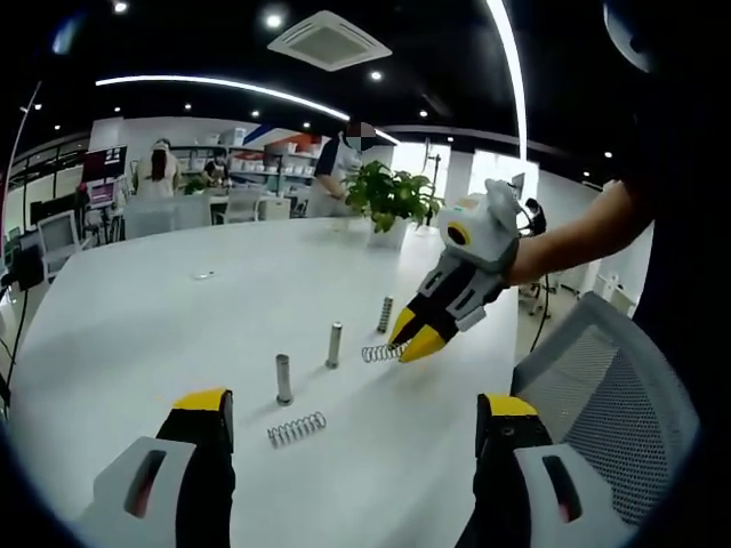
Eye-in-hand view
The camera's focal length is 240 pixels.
Give me the depth of the surface at (306, 86).
About 328.6 centimetres

How far apart, point to point, are the surface at (423, 176) and the surface at (258, 470)?
About 97.4 centimetres

What's the range from the camera to the surface at (334, 106)?
About 415.5 centimetres

